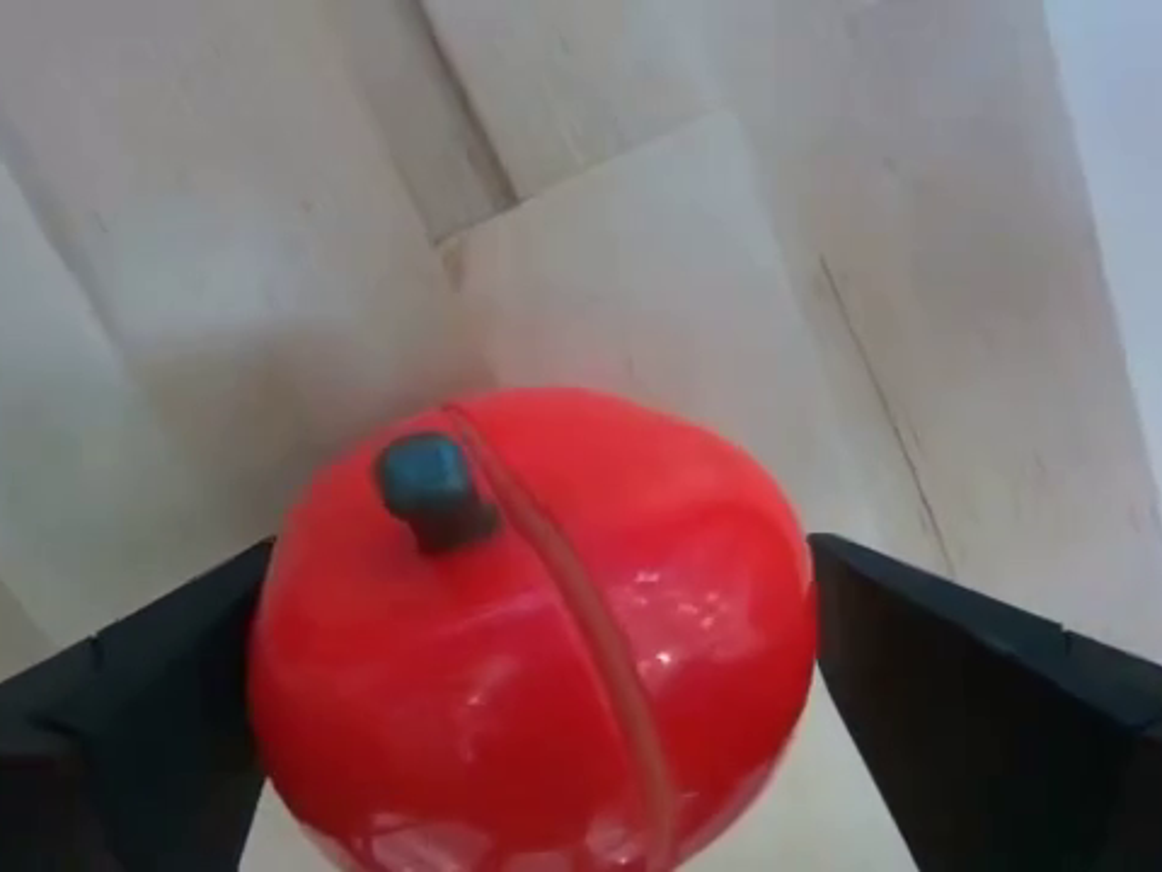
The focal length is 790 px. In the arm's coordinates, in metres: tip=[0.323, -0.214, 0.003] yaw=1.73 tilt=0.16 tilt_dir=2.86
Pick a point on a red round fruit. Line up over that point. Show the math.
Red round fruit: at (531, 643)
Going straight down, the gripper lands at: (581, 568)
Error right in the image ~ -0.011 m
Error up in the image ~ 0.010 m (measured parallel to the ground, though from here the point appears below the landing spot)
Image right, in the arm's axes = (cos(yaw), sin(yaw)) = (cos(1.73), sin(1.73)) = (-0.159, 0.987)
Image up, in the arm's axes = (-sin(yaw), cos(yaw)) = (-0.987, -0.159)
Move = error right * image right + error up * image up = -0.011 * (-0.159, 0.987) + 0.010 * (-0.987, -0.159) = (-0.008, -0.012) m
Goal = tip + move = (0.323, -0.214) + (-0.008, -0.012) = (0.315, -0.226) m
Distance to move = sqrt((-0.008)**2 + (-0.012)**2) = 0.014 m
Lined up to begin with (within 0.02 m)? 0.014 < 0.02, so yes
